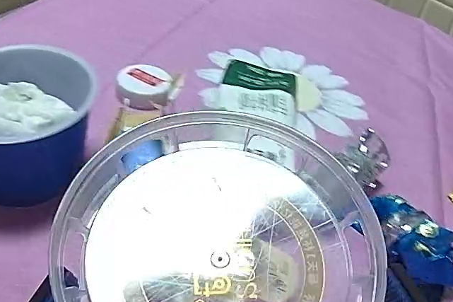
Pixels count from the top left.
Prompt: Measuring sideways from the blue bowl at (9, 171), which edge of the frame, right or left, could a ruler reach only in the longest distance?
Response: right

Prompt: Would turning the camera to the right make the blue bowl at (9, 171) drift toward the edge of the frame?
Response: yes

